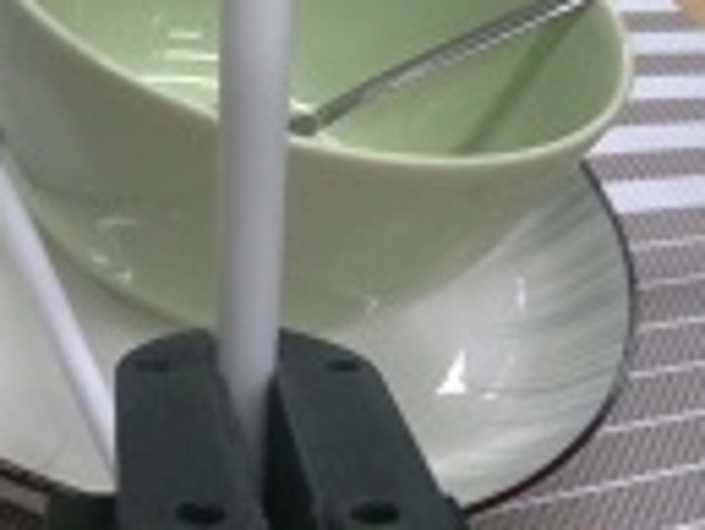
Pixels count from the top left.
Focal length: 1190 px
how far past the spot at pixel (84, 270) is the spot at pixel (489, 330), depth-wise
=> 4 centimeters
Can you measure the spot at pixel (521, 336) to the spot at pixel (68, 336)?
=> 11 centimeters
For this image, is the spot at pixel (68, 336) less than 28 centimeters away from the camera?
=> yes
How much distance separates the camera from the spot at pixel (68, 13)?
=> 25 centimeters
